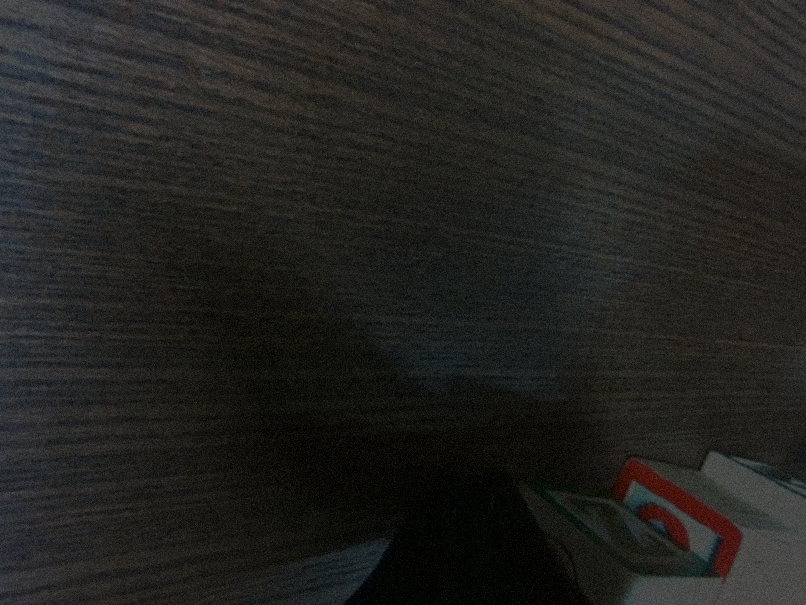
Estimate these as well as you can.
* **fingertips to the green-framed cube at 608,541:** 2.5 cm
